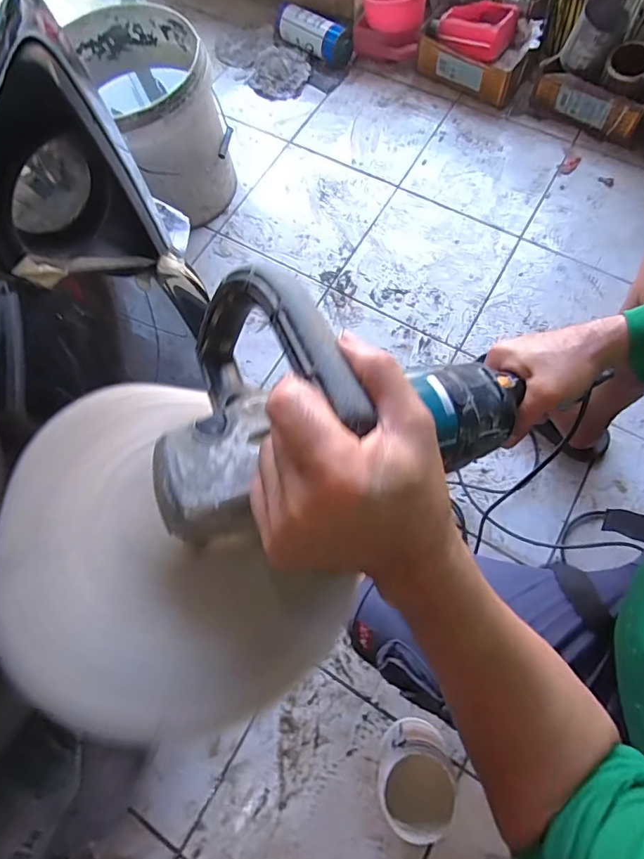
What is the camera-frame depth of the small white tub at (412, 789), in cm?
64.8
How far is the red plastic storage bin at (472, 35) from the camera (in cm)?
112.5
